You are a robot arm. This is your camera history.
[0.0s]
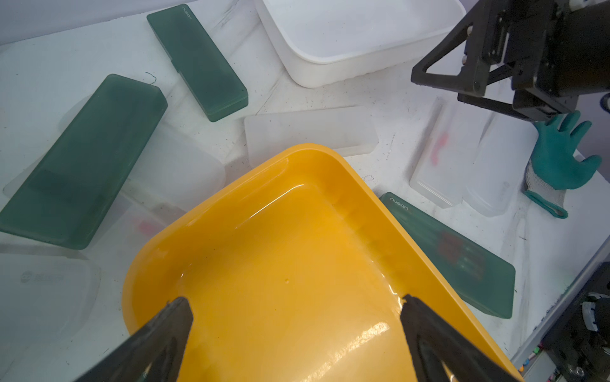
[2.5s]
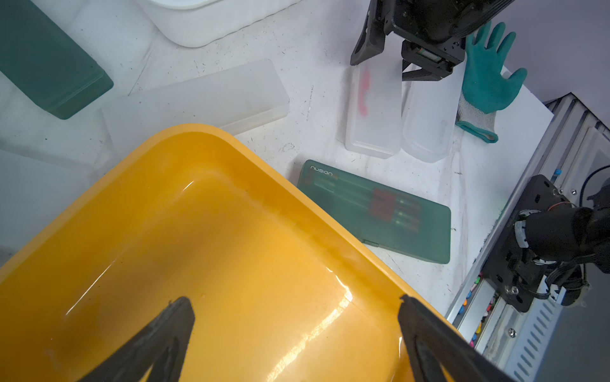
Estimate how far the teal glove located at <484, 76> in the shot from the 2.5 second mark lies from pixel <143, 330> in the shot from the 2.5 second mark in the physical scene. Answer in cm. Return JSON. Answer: {"answer_cm": 51.3}
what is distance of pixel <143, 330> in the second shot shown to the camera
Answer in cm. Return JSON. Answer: {"answer_cm": 7.3}
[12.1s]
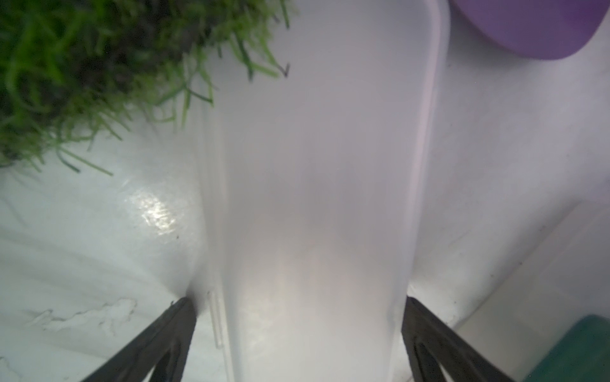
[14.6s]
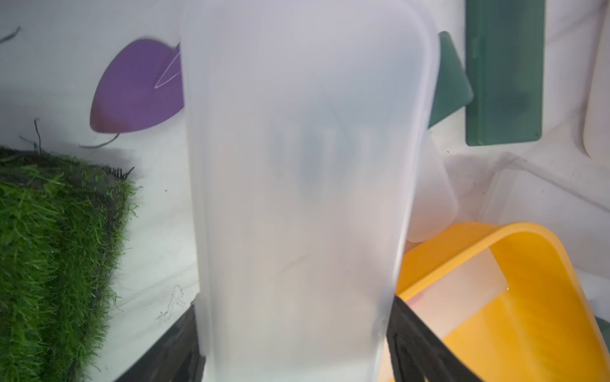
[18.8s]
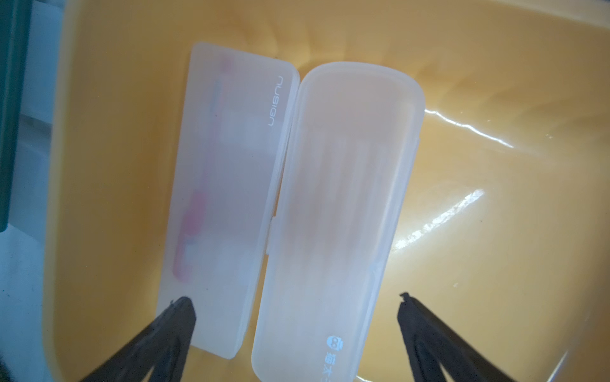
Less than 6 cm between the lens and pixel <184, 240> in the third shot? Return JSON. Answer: {"answer": false}
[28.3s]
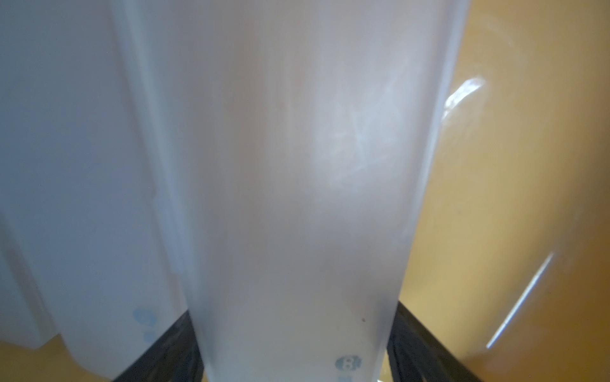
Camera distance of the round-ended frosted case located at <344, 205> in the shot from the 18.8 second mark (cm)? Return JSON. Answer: {"answer_cm": 13.5}
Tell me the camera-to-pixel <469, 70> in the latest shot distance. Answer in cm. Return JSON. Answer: {"answer_cm": 6.6}
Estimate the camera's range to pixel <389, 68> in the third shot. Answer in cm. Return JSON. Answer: {"answer_cm": 7.6}
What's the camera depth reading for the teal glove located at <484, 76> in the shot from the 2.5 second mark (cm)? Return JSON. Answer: {"answer_cm": 35.9}
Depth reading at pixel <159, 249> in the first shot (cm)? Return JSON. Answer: {"answer_cm": 20.4}
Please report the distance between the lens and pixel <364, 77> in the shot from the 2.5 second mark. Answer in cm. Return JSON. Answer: {"answer_cm": 30.1}
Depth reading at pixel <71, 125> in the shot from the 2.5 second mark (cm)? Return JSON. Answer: {"answer_cm": 23.7}
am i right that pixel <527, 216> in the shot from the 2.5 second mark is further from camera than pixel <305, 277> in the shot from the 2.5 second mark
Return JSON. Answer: {"answer": true}
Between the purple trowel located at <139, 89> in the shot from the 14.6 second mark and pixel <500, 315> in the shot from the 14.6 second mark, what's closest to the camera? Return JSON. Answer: {"answer": "purple trowel located at <139, 89> in the shot from the 14.6 second mark"}
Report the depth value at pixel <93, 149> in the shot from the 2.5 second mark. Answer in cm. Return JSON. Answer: {"answer_cm": 23.6}
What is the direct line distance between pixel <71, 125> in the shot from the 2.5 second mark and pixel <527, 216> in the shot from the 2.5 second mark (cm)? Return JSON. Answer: {"answer_cm": 59.2}
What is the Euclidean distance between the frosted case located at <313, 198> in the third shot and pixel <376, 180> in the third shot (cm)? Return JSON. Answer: {"answer_cm": 2.7}
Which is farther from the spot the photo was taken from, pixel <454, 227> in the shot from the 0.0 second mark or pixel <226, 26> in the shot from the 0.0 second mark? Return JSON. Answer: {"answer": "pixel <226, 26> in the shot from the 0.0 second mark"}
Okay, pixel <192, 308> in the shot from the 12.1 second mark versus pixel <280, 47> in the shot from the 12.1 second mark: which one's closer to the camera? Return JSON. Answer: {"answer": "pixel <280, 47> in the shot from the 12.1 second mark"}
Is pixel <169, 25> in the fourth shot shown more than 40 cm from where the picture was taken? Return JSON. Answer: {"answer": false}
